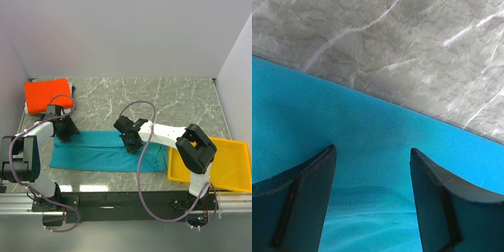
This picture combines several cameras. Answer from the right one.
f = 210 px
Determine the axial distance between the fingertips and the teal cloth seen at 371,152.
7 mm

